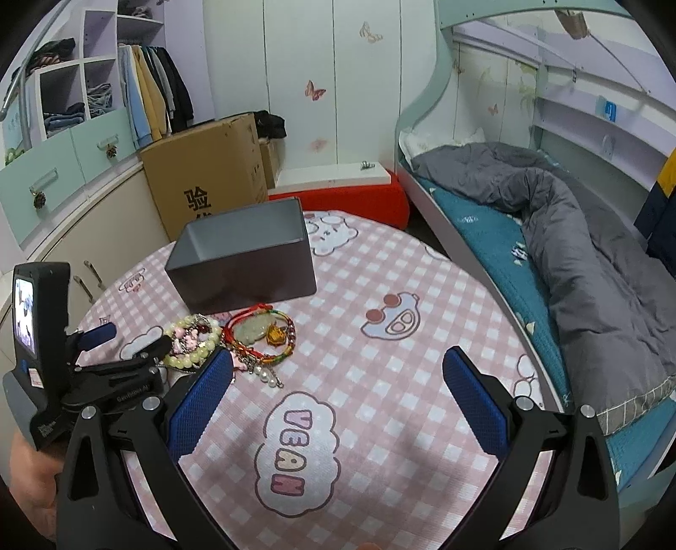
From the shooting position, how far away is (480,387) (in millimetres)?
76

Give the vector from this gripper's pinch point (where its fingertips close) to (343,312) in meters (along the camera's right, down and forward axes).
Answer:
(0.004, -0.002, 0.116)

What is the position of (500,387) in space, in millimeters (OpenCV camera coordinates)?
(57, 39, 72)

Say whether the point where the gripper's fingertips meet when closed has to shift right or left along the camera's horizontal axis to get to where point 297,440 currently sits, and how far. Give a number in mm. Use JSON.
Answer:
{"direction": "left", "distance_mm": 29}

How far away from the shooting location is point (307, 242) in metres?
0.23

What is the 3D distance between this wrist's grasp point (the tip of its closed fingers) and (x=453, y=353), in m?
0.06

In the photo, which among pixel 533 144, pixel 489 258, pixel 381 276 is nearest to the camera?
pixel 381 276

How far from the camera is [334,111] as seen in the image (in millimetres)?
1315

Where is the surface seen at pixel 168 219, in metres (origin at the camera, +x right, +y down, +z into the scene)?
(-0.721, -0.238, 0.927)

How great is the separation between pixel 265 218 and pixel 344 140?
1376 mm

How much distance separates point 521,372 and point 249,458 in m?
0.23

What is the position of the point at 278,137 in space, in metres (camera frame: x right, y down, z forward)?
(-0.321, -0.740, 1.240)

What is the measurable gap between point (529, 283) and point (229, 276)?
781 mm

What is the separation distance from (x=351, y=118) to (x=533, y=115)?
4.583 feet

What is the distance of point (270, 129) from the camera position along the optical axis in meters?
1.15

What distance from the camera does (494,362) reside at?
18.8 centimetres

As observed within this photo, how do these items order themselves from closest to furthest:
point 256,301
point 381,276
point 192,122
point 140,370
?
point 140,370, point 256,301, point 381,276, point 192,122

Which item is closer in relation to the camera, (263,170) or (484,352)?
(484,352)

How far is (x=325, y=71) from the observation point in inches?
44.86

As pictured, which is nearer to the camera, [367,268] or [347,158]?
[367,268]

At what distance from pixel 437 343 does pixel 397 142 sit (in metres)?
1.52

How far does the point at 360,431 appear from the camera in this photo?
160 millimetres

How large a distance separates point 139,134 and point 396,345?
1.25 meters

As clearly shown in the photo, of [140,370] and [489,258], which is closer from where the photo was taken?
[140,370]

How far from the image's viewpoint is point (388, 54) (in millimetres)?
1073

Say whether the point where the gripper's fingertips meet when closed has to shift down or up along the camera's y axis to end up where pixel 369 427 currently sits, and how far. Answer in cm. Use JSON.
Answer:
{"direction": "down", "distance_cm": 7.1}

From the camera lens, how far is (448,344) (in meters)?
0.21
